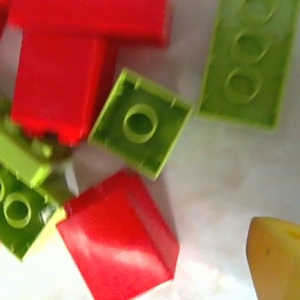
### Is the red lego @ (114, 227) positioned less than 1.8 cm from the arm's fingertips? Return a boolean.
false

